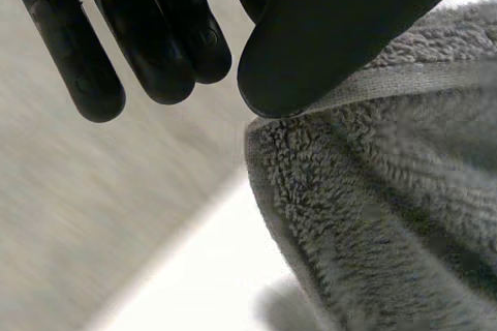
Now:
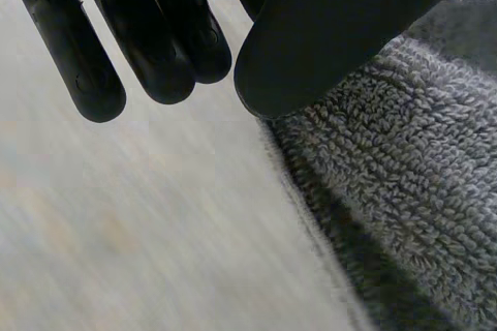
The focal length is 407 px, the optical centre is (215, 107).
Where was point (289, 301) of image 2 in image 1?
[56, 145]
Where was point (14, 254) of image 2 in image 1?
out of view
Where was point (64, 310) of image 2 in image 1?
out of view
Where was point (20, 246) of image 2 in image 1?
out of view
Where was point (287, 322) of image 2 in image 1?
[53, 164]
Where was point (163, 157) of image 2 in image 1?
out of view
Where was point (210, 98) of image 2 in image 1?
out of view
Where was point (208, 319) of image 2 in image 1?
out of view
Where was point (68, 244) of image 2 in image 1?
out of view
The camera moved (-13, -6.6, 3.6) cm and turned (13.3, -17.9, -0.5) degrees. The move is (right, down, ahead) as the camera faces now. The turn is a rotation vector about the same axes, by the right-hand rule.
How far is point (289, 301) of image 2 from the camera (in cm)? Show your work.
Same point in image 1: (56, 145)
Lens distortion: small
With the camera's turn undone = (56, 145) rotated by (-13.3, 17.9, 0.5) degrees = (186, 238)
Disparity in x = 186 - 289 = -103 px
Pixels from centre = 186 - 215 = -29 px
Depth = (focal length × move right - pixels from centre × move ahead) / disparity = (407 × (-13) - (-29) × 3.6) / (-103) = (-5291 - (-104.4)) / (-103) = -5186.6 / (-103) = 50.4 cm
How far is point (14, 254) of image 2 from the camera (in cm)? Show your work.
Same point in image 1: out of view, so can't triangulate
Depth ≈ 46.3 cm
